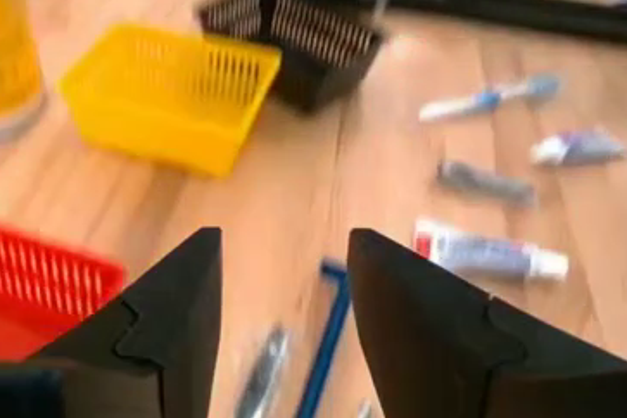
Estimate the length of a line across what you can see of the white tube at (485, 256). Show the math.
Real size ≈ 10.0 cm
Edges: (414, 239), (565, 275)
Size in the image = √((565 - 414)² + (275 - 239)²) = 155 px
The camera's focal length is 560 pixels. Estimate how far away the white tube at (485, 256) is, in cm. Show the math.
Distance = focal length × real size / size in the image = 560 × 10.0 / 155 = 36.1 cm
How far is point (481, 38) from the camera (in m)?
0.619
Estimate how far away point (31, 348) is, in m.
0.326
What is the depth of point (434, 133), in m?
0.494
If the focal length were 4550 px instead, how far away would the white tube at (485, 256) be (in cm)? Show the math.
Distance = focal length × real size / size in the image = 4550 × 10.0 / 155 = 293.5 cm
